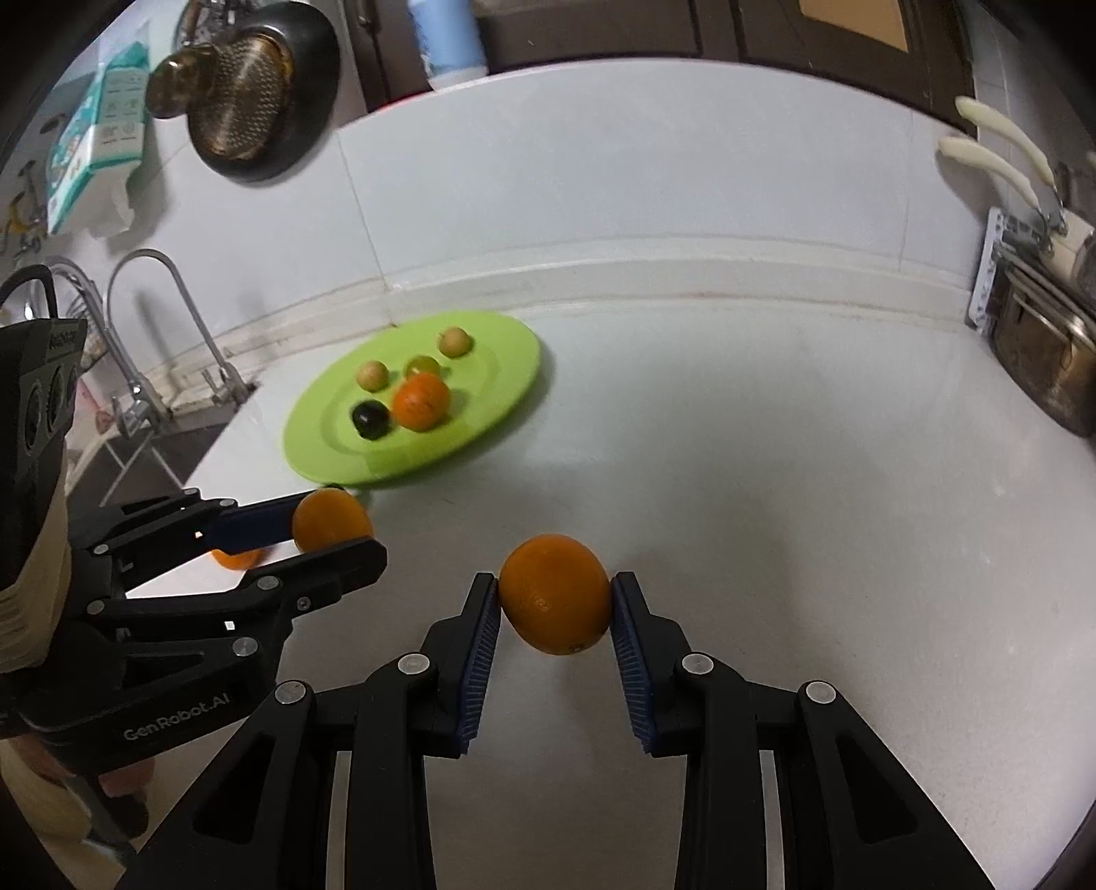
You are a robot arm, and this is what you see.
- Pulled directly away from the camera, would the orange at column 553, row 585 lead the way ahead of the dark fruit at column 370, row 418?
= no
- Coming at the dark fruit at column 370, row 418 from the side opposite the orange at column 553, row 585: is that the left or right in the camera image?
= left
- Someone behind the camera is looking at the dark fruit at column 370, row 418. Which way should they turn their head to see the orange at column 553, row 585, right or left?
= right
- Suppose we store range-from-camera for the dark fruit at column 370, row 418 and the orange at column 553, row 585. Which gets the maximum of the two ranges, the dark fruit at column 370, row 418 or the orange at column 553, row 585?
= the dark fruit
